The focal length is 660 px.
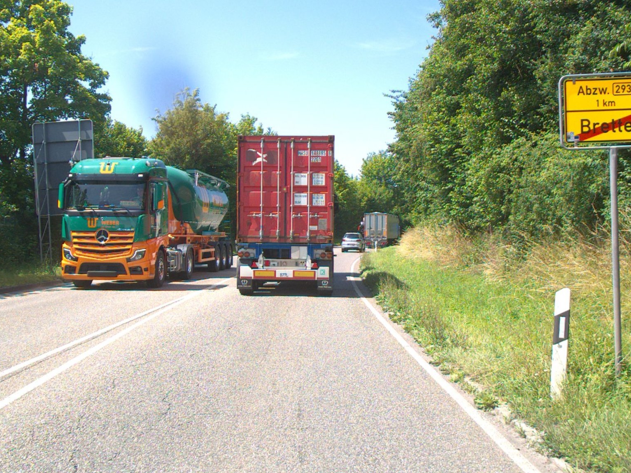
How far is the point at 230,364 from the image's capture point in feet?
25.2

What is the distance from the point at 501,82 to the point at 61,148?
1716 cm

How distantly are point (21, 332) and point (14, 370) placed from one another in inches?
124

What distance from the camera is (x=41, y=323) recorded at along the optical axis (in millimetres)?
10932

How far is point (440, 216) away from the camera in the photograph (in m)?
29.4

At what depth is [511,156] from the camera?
15145 mm

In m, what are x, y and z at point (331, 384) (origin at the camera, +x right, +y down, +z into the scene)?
(0.16, 1.41, 6.66)

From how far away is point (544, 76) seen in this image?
15249 mm

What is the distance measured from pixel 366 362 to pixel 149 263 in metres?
11.9

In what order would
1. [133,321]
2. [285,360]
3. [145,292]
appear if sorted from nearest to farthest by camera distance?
1. [285,360]
2. [133,321]
3. [145,292]

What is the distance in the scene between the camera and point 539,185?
14490mm

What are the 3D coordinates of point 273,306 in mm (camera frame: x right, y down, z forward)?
(-881, 1390, 13762)

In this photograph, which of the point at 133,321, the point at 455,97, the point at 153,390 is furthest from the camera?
the point at 455,97

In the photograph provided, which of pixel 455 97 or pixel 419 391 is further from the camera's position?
pixel 455 97

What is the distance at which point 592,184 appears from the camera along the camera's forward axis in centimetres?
1251

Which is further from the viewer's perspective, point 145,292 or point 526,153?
point 145,292

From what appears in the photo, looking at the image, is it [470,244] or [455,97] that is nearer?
[470,244]

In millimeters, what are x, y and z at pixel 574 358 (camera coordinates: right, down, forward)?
(2318, 1047, 6035)

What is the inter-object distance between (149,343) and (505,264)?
971 cm

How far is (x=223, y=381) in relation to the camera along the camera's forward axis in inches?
270

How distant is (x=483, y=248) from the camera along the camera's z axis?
19577mm

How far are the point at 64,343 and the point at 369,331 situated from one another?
14.9 feet

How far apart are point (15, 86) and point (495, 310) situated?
23.5 m
